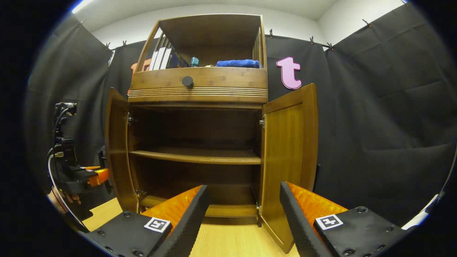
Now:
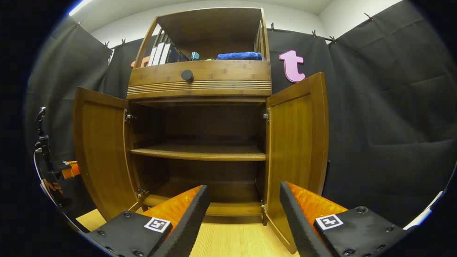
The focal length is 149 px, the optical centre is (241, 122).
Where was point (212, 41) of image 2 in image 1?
[211, 46]
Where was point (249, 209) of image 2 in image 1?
[245, 211]
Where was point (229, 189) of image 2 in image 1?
[225, 192]
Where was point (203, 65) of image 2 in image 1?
[203, 72]
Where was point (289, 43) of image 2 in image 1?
[287, 49]
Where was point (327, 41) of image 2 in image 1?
[325, 48]
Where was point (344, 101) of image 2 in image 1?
[339, 107]
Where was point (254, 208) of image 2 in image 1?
[249, 210]
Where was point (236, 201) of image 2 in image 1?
[231, 203]
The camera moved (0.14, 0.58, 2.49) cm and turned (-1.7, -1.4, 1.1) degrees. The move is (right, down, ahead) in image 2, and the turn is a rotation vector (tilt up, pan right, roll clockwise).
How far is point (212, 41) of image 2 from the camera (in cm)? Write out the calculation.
In image 1: (211, 46)
Lens distortion: too large to triangulate
Depth ≈ 82.9 cm
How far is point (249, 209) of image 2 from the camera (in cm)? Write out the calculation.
In image 1: (245, 211)
Lens distortion: too large to triangulate
Depth ≈ 55.1 cm
